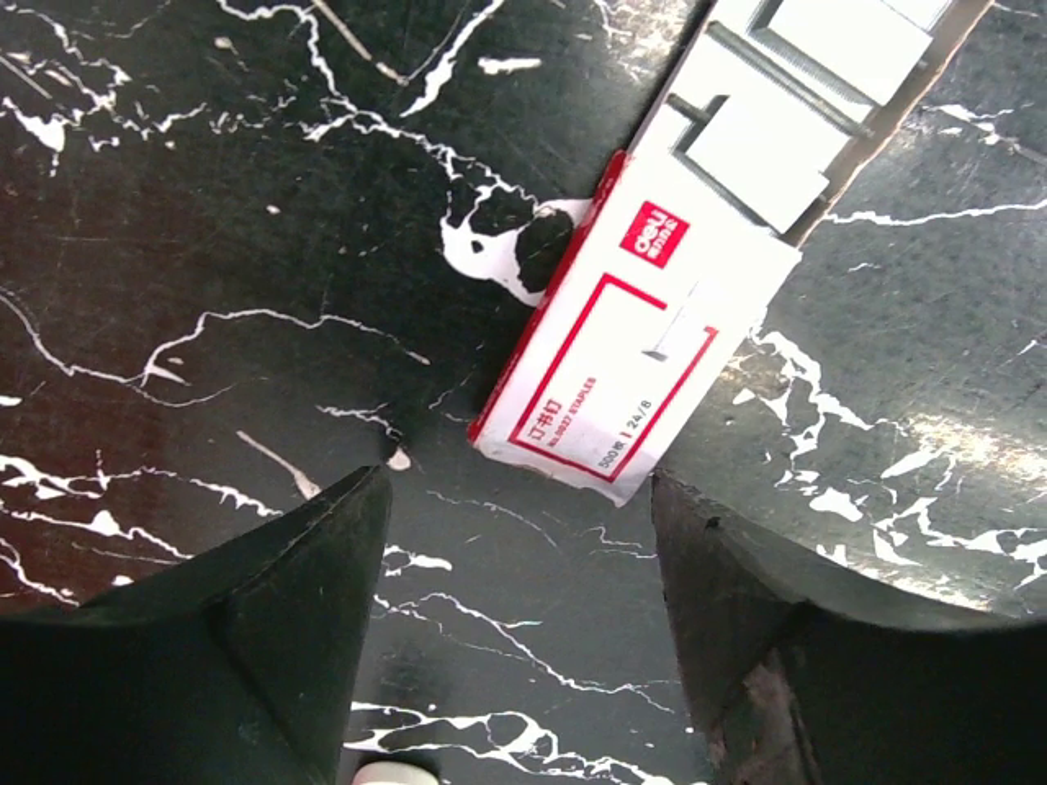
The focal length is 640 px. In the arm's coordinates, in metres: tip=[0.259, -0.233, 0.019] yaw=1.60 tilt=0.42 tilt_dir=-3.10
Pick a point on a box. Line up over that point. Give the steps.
Box: pixel (630, 352)
Going straight down, the gripper lands at: (518, 461)
Gap right in the image ≈ 0.023 m
Gap up in the image ≈ 0.035 m
Image right, in the arm's axes = (cos(yaw), sin(yaw)) = (cos(1.60), sin(1.60)) = (-0.029, 1.000)
Image up, in the arm's axes = (-sin(yaw), cos(yaw)) = (-1.000, -0.029)
Move = gap right × image right + gap up × image up = 0.023 × (-0.029, 1.000) + 0.035 × (-1.000, -0.029) = (-0.036, 0.022) m
New position = tip + move = (0.259, -0.233) + (-0.036, 0.022) = (0.223, -0.211) m
Length of the move = √((-0.036)² + 0.022²) = 0.042 m
Lined up before the move (within 0.02 m)? 0.042 ≥ 0.02, so no
